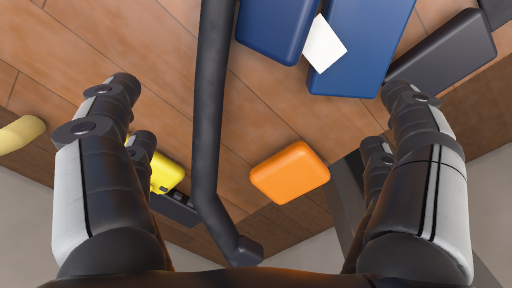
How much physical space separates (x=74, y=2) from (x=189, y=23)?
178 mm

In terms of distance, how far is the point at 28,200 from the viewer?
159.5 cm

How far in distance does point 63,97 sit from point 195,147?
0.309 metres

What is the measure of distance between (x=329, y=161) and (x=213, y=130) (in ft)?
1.013

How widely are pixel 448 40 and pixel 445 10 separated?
51 mm

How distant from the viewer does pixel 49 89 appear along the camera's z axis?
1.436 feet

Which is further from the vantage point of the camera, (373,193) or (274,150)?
(274,150)

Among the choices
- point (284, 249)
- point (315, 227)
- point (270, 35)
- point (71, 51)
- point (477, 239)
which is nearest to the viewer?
point (270, 35)

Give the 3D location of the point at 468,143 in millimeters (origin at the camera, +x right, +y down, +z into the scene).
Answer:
(1371, -3, 1444)

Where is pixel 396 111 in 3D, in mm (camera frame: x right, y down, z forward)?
(63, -14, 100)

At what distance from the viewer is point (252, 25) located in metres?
0.325

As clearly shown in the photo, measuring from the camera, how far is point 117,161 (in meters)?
0.063

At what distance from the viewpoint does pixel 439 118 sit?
0.279 ft

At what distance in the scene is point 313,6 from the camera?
0.891 feet

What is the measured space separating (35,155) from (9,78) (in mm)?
1538

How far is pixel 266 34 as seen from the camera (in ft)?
1.032

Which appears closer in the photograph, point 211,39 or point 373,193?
point 373,193

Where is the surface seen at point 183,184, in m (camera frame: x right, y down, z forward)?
(-0.192, 0.107, 0.592)

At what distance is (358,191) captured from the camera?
678 millimetres

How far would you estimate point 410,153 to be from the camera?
0.069 m

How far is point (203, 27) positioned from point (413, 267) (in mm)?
352

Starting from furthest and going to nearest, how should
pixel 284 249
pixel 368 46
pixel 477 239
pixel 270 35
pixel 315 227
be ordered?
pixel 284 249 > pixel 315 227 > pixel 477 239 > pixel 368 46 > pixel 270 35

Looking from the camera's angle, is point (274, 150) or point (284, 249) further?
point (284, 249)
